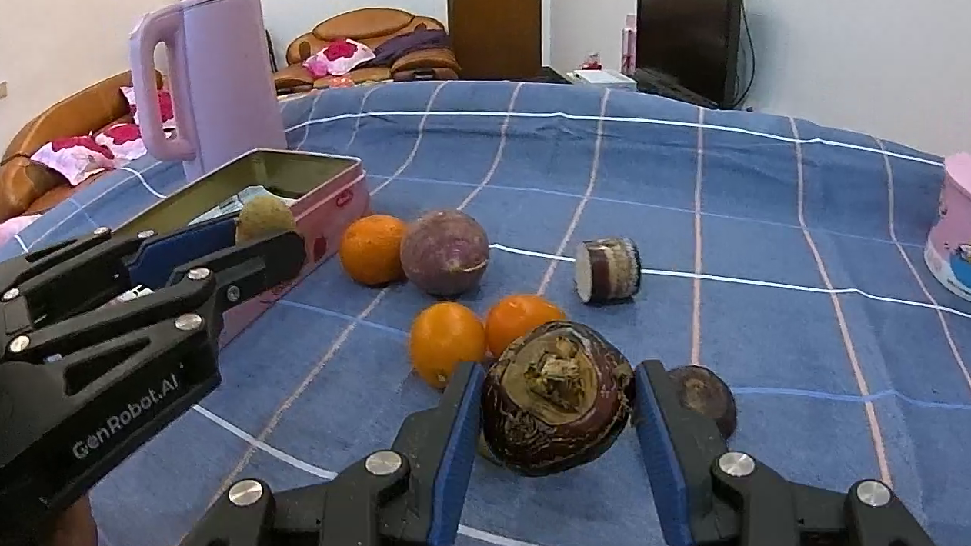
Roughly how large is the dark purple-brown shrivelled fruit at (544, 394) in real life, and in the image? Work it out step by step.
True size ~ 3.5 cm
Endpoints: (498, 357), (609, 446)
Apparent size = sqrt((609 - 498)**2 + (446 - 357)**2) = 142 px
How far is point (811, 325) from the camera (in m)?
0.234
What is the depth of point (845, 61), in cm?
107.7
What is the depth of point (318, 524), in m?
0.064
